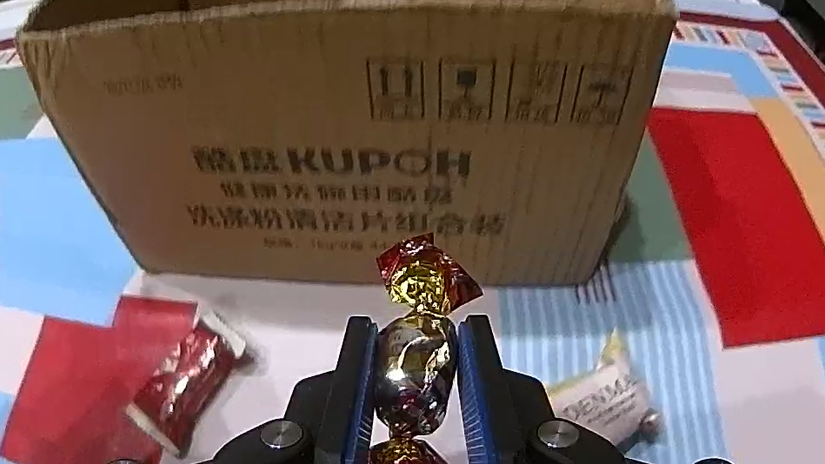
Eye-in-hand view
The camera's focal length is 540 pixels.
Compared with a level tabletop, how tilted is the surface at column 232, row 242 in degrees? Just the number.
87
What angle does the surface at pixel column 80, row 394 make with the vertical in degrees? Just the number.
89
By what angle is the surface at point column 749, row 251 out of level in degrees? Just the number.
1
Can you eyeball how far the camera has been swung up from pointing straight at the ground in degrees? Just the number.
39
